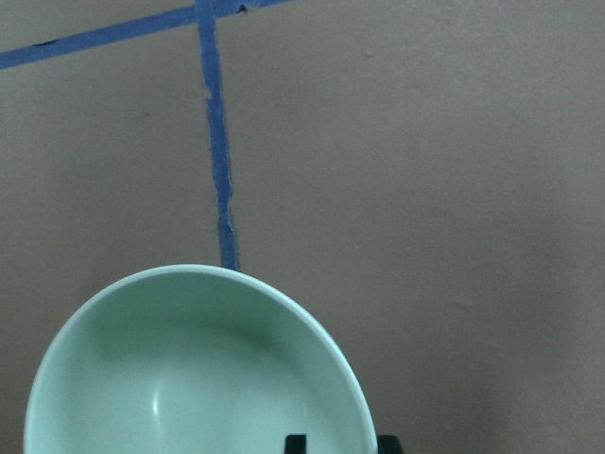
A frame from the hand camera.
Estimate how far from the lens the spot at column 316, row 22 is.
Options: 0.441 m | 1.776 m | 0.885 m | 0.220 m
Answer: 0.220 m
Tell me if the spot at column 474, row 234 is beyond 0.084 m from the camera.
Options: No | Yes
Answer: Yes
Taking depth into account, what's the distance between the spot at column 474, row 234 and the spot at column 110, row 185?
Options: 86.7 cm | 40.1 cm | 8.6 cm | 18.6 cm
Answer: 18.6 cm
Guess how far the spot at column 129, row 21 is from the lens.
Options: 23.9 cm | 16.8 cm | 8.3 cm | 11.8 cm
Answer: 23.9 cm
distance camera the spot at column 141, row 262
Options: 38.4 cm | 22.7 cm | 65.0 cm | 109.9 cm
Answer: 22.7 cm
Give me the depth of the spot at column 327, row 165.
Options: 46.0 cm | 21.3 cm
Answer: 21.3 cm
